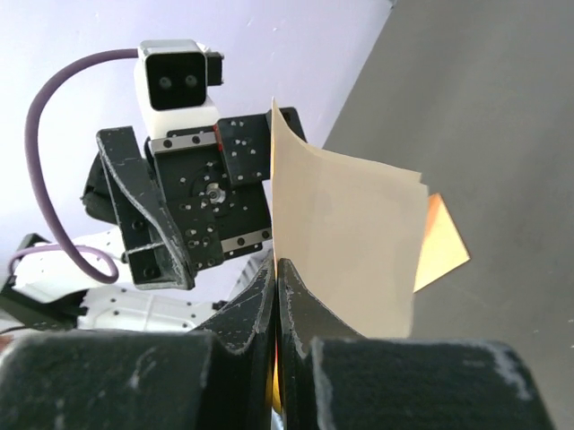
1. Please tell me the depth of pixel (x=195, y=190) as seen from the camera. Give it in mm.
Roughly 249 millimeters.
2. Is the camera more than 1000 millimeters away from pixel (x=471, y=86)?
No.
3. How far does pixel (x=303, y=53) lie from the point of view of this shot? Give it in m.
Roughly 0.808 meters.
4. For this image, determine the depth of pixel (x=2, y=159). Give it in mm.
Roughly 677 millimeters.
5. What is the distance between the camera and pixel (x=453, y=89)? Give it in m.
Roughly 0.516 meters.
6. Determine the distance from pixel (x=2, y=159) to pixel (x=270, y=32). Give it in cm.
Roughly 60.3 centimeters.
